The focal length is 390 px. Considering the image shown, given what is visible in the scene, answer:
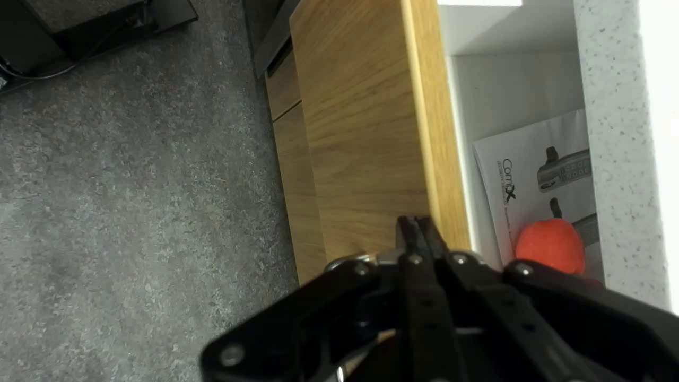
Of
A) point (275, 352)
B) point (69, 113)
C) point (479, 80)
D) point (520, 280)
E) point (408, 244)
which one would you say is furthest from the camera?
point (69, 113)

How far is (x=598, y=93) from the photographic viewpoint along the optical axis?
185 mm

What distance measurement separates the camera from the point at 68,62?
762mm

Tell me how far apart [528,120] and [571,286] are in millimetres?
280

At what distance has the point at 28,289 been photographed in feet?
2.57

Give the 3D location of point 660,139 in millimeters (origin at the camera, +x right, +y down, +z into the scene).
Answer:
(139, -23, 169)

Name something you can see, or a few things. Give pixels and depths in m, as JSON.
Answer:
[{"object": "leaflet", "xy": [501, 164], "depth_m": 0.330}]

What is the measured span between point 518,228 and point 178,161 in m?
0.77

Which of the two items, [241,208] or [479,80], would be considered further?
[241,208]

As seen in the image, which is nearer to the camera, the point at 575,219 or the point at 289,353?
the point at 289,353

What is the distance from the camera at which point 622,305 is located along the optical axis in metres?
0.10

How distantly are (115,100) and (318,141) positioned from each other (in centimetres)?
76.5

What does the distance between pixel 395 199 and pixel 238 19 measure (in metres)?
0.89

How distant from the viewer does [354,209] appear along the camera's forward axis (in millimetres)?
232

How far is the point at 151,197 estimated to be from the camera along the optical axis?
0.87m

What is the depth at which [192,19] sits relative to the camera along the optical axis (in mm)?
837

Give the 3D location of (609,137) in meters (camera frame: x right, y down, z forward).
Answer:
(0.127, -0.026, 0.184)

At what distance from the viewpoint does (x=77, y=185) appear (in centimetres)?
81.7
